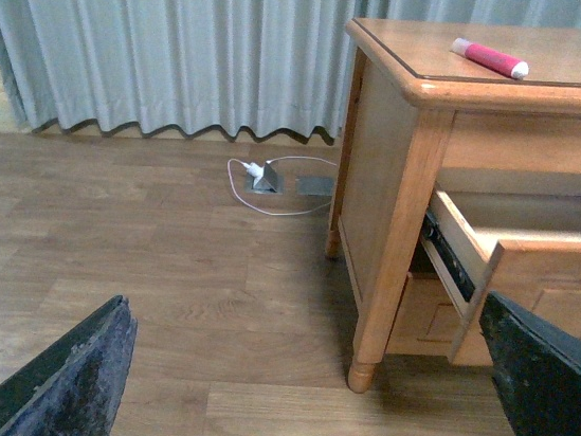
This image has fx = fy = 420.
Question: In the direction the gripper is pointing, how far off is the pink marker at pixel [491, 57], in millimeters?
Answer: 368

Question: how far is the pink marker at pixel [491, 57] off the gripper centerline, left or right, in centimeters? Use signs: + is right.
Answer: 22.1

